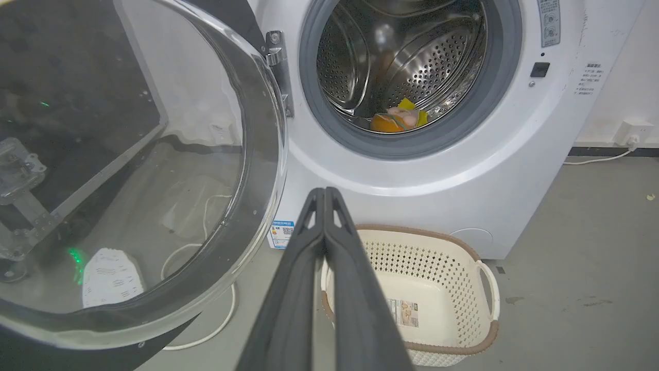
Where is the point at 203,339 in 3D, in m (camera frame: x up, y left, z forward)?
(-0.353, 0.275, 0.545)

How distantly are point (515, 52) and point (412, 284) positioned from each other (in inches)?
20.41

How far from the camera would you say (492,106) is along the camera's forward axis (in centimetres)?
41.9

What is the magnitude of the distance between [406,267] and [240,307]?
16.33 inches

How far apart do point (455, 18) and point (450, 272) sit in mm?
641

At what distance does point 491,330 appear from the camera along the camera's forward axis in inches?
15.05

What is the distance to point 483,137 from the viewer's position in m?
0.451

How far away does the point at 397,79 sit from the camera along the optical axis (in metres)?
0.766

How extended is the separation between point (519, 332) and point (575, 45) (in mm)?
552

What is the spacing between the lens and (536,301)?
0.563m

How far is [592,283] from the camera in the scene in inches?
22.86

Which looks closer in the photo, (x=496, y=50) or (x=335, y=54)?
(x=496, y=50)

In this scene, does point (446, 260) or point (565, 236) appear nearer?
point (446, 260)

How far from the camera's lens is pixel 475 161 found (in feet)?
1.571

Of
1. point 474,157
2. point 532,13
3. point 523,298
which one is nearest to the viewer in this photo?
point 532,13

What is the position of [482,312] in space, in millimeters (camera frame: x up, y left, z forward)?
(-234, -274, 435)

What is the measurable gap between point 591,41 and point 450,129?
0.221 metres

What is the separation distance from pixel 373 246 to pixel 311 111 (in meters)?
0.347

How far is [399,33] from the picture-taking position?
0.695 metres

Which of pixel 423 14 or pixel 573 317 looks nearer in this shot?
pixel 573 317

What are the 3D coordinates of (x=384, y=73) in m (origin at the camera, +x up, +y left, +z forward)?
(0.325, -0.175, 0.766)

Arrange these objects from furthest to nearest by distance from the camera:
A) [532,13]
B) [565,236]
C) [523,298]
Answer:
[565,236] > [523,298] > [532,13]

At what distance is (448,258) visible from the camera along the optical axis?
0.559 m
